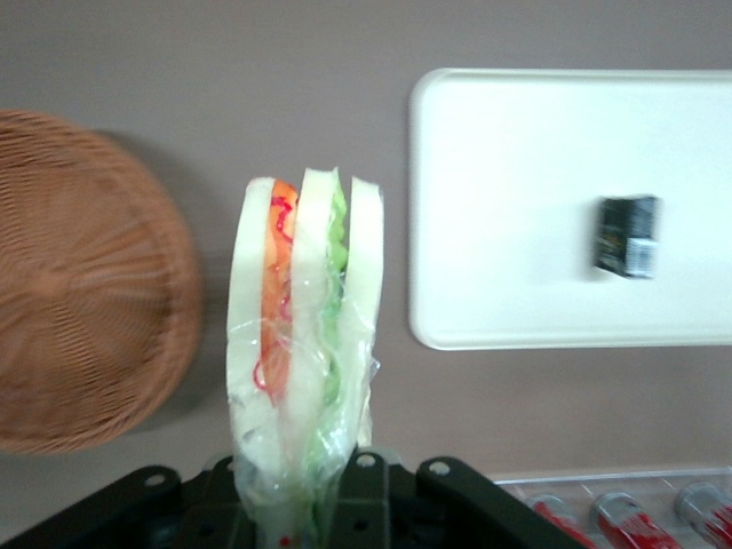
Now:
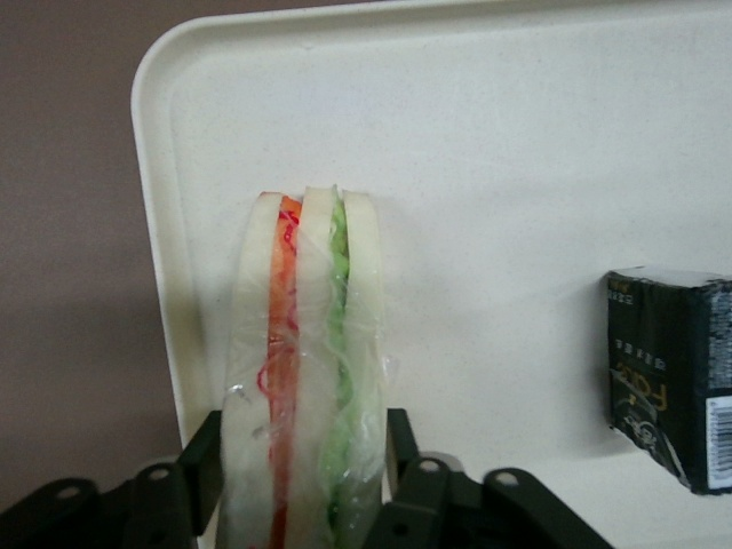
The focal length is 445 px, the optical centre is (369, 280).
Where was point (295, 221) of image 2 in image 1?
moved
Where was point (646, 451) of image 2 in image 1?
[607, 267]
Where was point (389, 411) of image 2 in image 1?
on the gripper
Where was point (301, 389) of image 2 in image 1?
moved
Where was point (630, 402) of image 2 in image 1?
[603, 249]
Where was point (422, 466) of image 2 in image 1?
on the gripper
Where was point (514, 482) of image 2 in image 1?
on the gripper
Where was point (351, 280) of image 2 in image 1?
moved
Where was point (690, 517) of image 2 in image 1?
[620, 312]
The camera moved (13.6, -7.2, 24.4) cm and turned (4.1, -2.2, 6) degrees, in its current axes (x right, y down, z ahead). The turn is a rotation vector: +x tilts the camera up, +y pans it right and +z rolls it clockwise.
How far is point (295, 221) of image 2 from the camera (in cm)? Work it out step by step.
Same point in image 1: it moved, so can't triangulate
Estimated depth ≈ 15.2 cm
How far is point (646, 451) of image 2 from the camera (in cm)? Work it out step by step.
Same point in image 1: (607, 267)
Lens distortion: small
Without the rotation = (607, 267) rotated by (-4.1, 2.2, -6) degrees = (628, 273)
Shift in y = 273 - 451 = -178 px
Pixels from centre = 273 - 280 = -7 px
Depth = (focal length × move down - pixels from centre × move ahead) / shift = (445 × (-7.2) - (-7) × 24.4) / (-178) = (-3204 - (-170.8)) / (-178) = -3033.2 / (-178) = 17.0 cm
